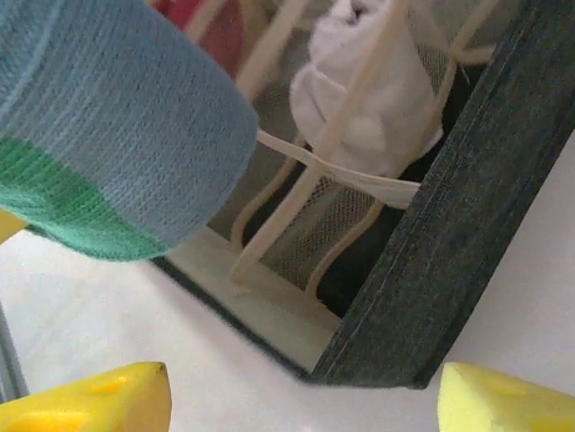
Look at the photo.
If you cropped inward from the left edge of this photo, which would be cut off first, the bundled white sock at (369, 88) or the rolled grey-blue sock at (64, 63)?

The rolled grey-blue sock.

If x-coordinates increased from the right edge toward the left edge, would the bundled white sock at (369, 88) have a lower x-coordinate than the rolled grey-blue sock at (64, 63)?

Yes.

The dark-walled organizer box at (500, 162) sits toward which compass direction, east or west, if this photo was taken with the camera level and looking south?

West.

